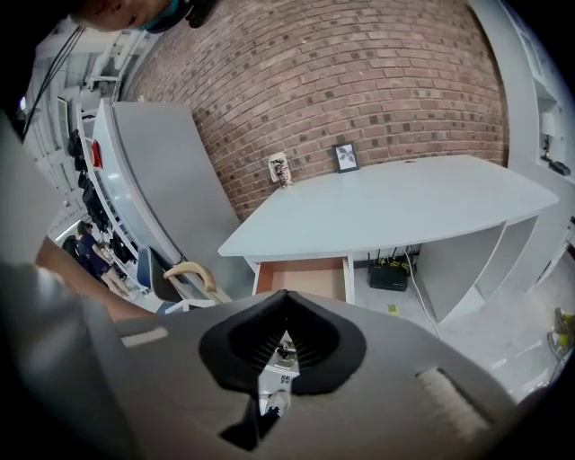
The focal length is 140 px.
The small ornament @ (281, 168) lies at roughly 651 millimeters from the camera.
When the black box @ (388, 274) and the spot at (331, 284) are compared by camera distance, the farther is the black box @ (388, 274).
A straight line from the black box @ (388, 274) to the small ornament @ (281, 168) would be 962 millimeters long.
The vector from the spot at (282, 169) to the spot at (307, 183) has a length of 146 millimeters.
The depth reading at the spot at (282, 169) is 654 millimeters.
